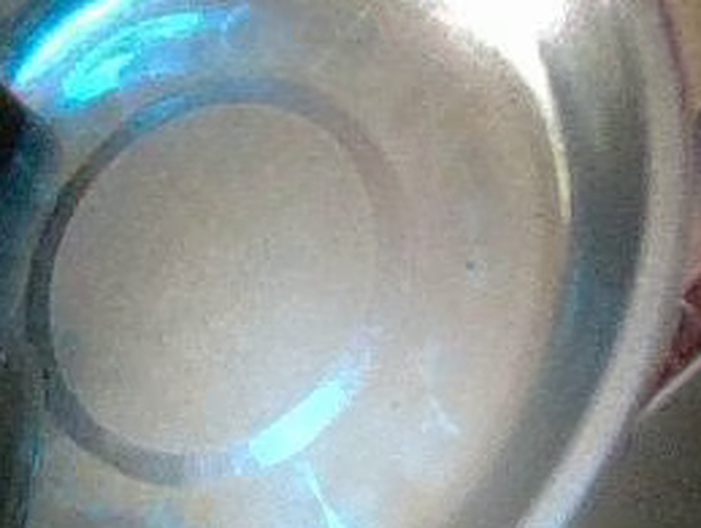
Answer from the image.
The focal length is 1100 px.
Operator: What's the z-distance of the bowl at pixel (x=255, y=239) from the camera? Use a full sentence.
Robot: The bowl at pixel (x=255, y=239) has a depth from the camera of 18.4 centimeters.
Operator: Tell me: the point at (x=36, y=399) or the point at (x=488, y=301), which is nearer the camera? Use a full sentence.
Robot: In this photo, of the point at (x=36, y=399) and the point at (x=488, y=301), the one closer to the camera is the point at (x=36, y=399).
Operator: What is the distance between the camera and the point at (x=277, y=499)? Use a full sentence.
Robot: In this image, the depth of the point at (x=277, y=499) is roughly 16.4 centimeters.
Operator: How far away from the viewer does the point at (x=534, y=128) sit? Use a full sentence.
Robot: In this image, the depth of the point at (x=534, y=128) is roughly 16.7 centimeters.
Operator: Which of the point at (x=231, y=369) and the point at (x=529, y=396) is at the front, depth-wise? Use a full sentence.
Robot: Of the point at (x=529, y=396) and the point at (x=231, y=369), the one nearer the lens is the point at (x=529, y=396).
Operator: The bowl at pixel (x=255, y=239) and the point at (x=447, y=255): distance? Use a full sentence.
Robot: As the crow flies, the bowl at pixel (x=255, y=239) to the point at (x=447, y=255) is 3.5 centimeters.
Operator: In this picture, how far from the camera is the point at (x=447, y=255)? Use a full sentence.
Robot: The camera is separated from the point at (x=447, y=255) by 16.8 centimeters.
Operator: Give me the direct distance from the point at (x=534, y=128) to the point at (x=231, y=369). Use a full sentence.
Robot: From the point at (x=534, y=128) to the point at (x=231, y=369) it is 6.2 centimeters.
